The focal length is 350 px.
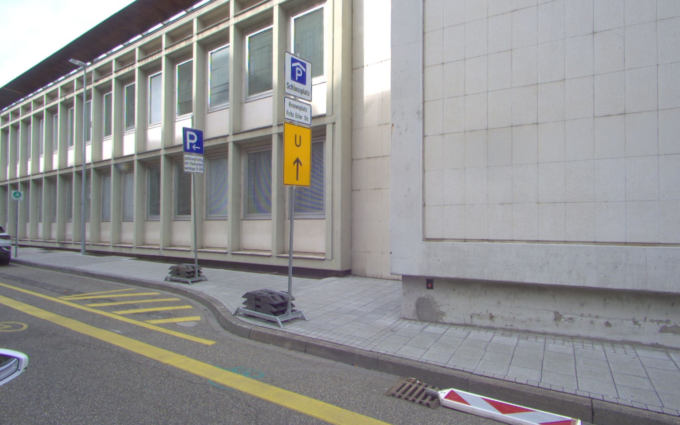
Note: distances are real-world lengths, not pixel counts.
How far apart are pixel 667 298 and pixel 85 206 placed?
20181 millimetres

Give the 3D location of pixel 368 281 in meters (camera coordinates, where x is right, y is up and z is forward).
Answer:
(0.70, -1.65, 8.72)

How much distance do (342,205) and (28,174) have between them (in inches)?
892

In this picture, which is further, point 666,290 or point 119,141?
point 119,141

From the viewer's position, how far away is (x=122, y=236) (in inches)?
623

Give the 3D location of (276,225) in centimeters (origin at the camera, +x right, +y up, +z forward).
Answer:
(-186, -36, 1036)

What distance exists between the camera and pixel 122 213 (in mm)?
15867

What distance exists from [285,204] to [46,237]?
57.8 ft

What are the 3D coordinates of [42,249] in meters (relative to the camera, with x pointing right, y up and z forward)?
(-15.87, -1.88, 18.77)

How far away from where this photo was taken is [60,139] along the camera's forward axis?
62.1 feet

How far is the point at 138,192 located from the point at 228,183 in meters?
5.22

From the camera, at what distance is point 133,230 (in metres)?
15.3

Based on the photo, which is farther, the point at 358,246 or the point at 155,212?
the point at 155,212

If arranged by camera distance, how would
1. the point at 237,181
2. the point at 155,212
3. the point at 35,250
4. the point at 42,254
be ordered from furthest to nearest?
the point at 35,250, the point at 42,254, the point at 155,212, the point at 237,181

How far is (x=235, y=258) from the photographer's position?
1125cm

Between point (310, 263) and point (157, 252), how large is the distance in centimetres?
747

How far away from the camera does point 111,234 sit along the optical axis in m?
16.3

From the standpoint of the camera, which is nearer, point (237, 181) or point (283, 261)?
point (283, 261)

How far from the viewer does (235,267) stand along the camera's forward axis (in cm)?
1144

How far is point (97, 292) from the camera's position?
26.4ft

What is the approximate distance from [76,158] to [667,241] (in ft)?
72.6

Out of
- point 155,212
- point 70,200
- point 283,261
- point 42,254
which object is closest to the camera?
point 283,261

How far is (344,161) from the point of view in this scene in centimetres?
927
